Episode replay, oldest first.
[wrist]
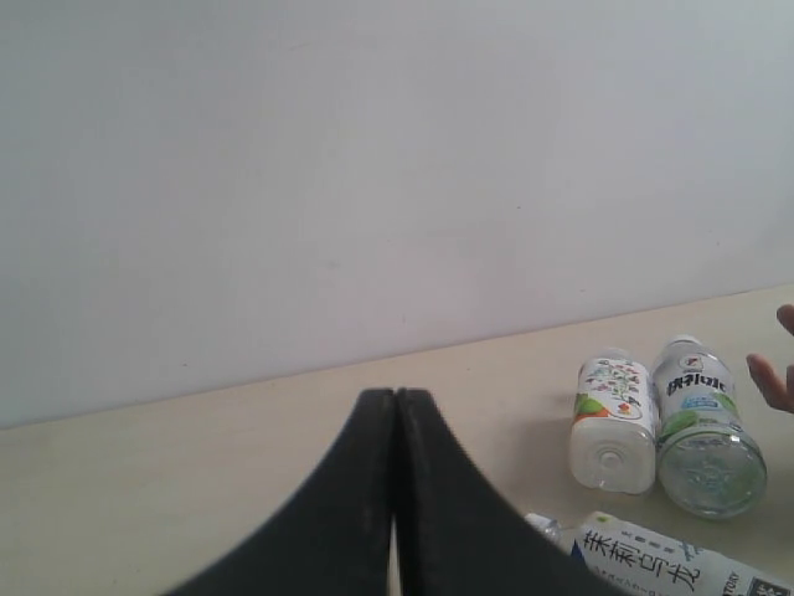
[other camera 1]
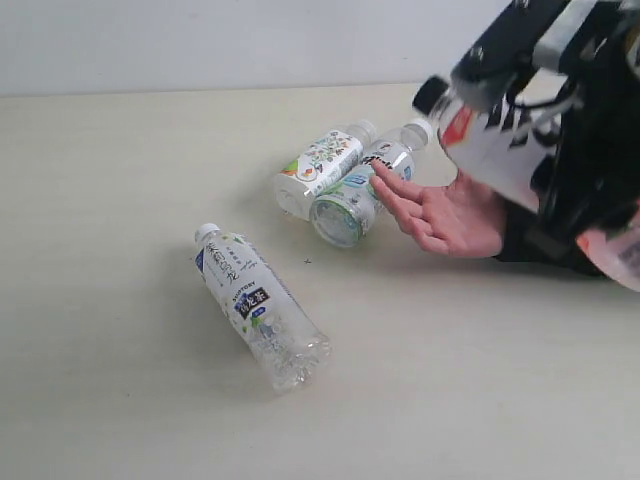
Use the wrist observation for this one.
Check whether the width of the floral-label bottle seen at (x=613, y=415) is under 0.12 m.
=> yes
